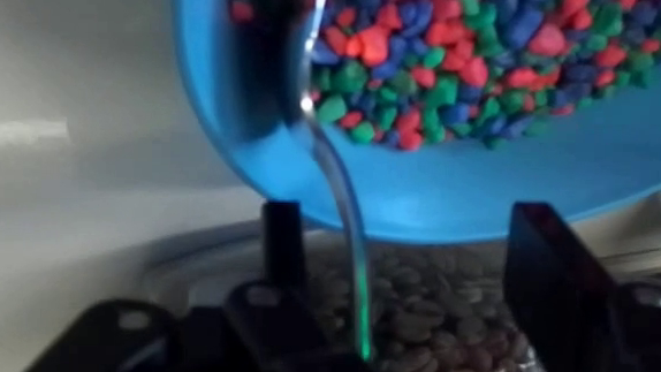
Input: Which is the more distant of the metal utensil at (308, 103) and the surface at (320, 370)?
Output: metal utensil at (308, 103)
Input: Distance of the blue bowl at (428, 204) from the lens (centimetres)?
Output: 21.6
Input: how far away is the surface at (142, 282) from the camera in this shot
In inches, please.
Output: 11.9
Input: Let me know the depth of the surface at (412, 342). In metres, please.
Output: 0.240
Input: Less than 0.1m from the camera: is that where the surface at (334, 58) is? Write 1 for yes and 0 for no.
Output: 0
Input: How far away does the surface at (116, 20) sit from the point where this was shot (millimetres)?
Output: 217
